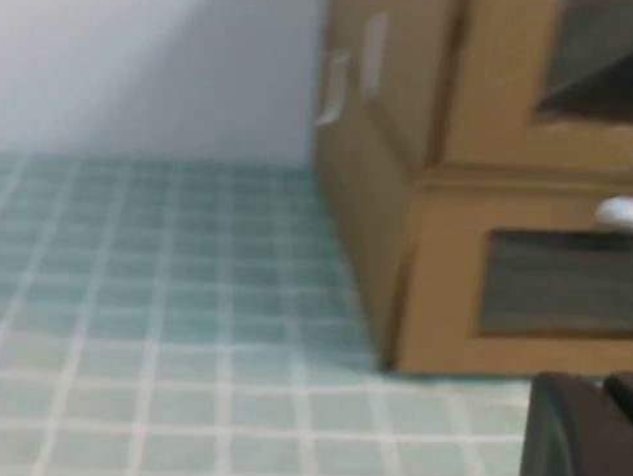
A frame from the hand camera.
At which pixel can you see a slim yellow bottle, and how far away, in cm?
not in frame

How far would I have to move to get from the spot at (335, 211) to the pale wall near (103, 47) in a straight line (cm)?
27.1

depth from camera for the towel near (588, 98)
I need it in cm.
no towel in this image

